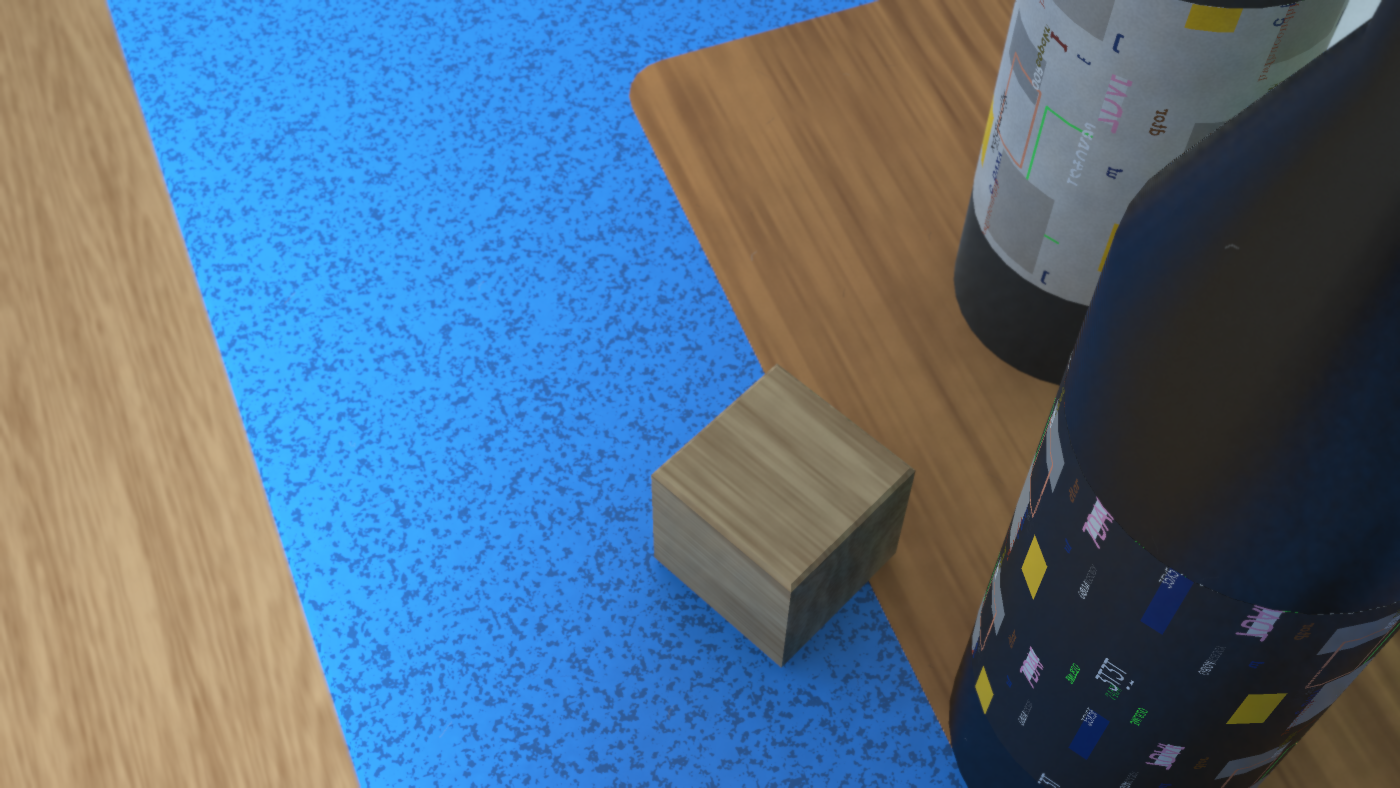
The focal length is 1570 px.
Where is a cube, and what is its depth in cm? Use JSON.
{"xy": [779, 512], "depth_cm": 38.8}
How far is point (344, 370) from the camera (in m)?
0.47
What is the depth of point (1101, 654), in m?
0.30
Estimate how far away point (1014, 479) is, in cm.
44.9
